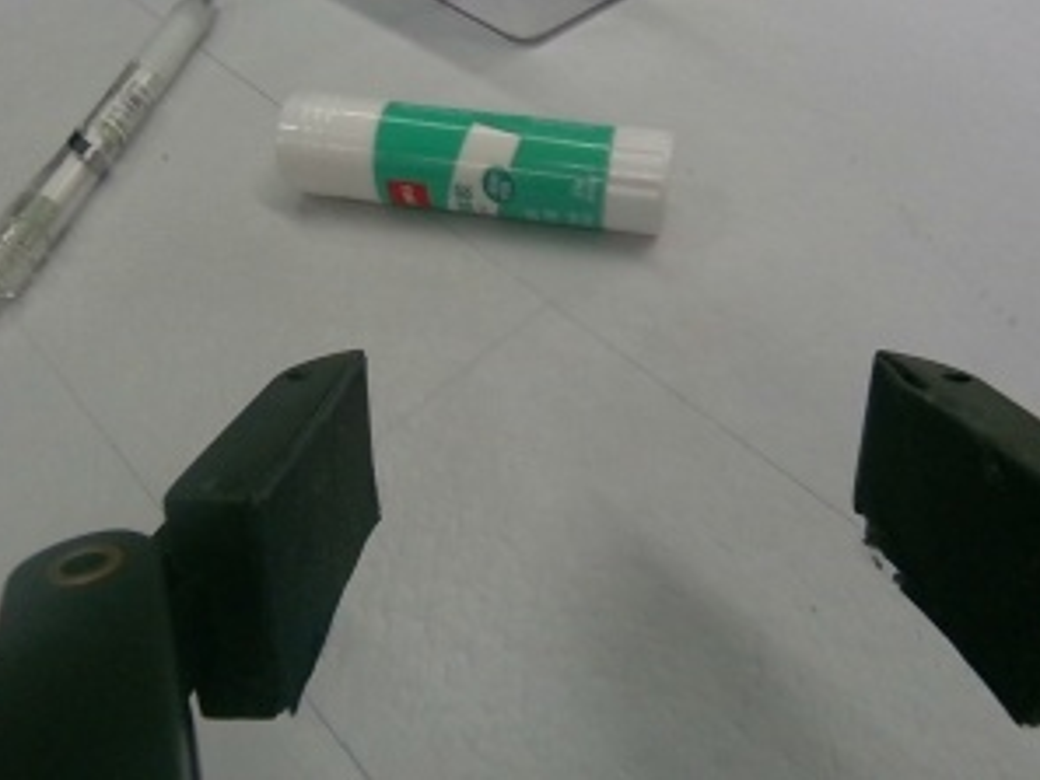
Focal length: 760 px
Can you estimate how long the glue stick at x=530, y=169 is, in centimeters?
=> 9.5 centimeters.
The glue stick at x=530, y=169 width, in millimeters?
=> 23 millimeters.
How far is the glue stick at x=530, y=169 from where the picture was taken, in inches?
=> 7.0 inches.
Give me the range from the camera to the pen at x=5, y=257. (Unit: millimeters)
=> 182 millimeters.
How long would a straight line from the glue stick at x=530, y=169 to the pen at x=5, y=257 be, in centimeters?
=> 12.9 centimeters.
